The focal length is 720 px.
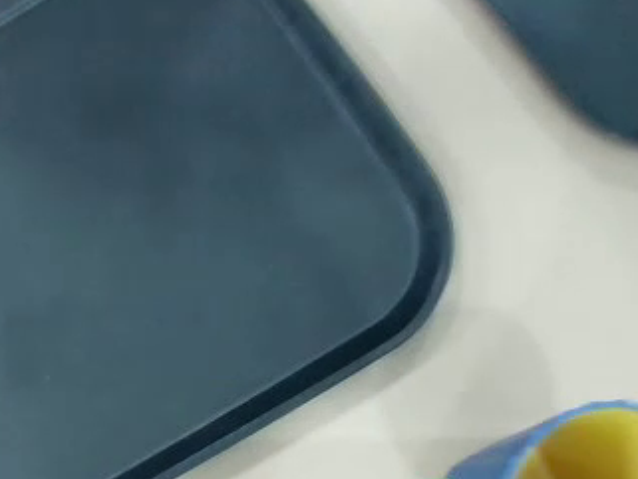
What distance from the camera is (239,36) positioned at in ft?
1.153

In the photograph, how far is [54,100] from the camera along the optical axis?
340mm

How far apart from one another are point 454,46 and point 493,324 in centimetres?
14.1

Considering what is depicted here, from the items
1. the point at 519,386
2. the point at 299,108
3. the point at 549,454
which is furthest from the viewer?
the point at 299,108

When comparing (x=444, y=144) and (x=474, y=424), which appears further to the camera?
(x=444, y=144)

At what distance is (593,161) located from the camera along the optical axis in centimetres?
34.4

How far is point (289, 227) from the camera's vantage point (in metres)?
0.326

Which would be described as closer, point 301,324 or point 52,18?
point 301,324

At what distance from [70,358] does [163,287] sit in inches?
2.11

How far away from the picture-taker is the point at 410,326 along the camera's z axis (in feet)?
0.998

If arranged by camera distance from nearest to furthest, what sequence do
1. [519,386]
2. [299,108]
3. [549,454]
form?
[549,454] < [519,386] < [299,108]

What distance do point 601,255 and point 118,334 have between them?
0.230 metres

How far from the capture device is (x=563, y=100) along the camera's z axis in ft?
1.138

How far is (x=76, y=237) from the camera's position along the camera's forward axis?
1.055 ft

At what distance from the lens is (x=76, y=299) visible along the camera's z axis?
31.4cm

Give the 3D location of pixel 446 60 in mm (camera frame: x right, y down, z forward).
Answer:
(66, -90, 355)

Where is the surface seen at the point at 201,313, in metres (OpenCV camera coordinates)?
(-0.052, 0.032, 0.315)

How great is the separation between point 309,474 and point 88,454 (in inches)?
3.87

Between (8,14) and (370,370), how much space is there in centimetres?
26.3

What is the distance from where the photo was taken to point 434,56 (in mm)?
356

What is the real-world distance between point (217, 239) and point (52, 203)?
82 mm

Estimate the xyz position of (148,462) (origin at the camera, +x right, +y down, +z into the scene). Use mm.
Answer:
(-73, 97, 296)

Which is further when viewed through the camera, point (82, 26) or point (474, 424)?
point (82, 26)
